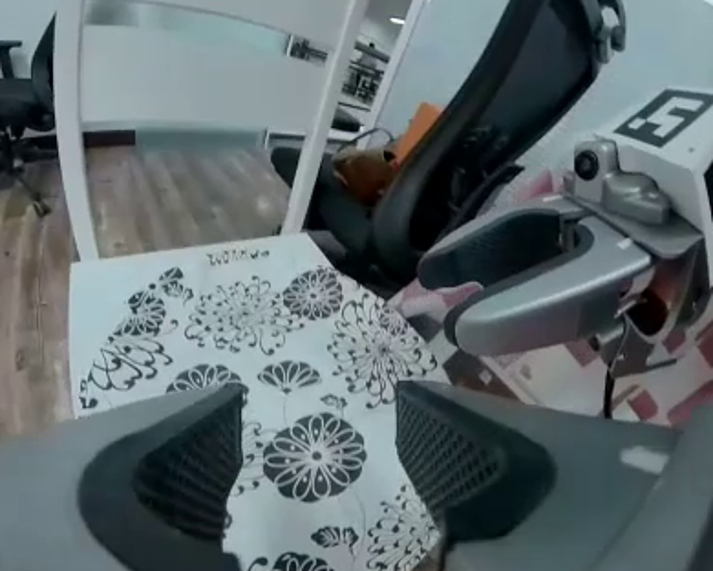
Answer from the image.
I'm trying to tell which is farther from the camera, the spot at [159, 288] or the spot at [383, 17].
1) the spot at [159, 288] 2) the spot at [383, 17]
2)
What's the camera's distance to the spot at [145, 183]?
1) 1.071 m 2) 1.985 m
1)
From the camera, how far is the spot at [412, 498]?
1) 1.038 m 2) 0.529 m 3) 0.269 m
3)
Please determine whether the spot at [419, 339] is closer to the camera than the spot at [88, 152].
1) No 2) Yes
2)
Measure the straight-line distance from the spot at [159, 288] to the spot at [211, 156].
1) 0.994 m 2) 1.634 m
2)
